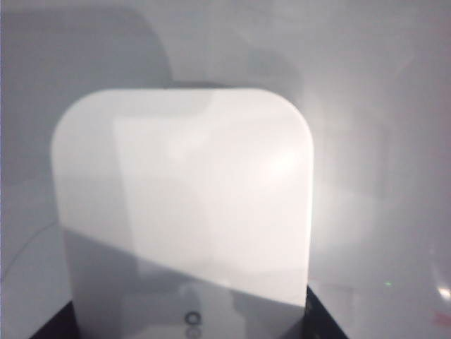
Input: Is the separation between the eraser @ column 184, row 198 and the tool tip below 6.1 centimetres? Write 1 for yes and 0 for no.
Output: 1
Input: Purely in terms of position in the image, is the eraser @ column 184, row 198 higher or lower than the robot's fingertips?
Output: higher
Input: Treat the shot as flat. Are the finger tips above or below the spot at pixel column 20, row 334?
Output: above
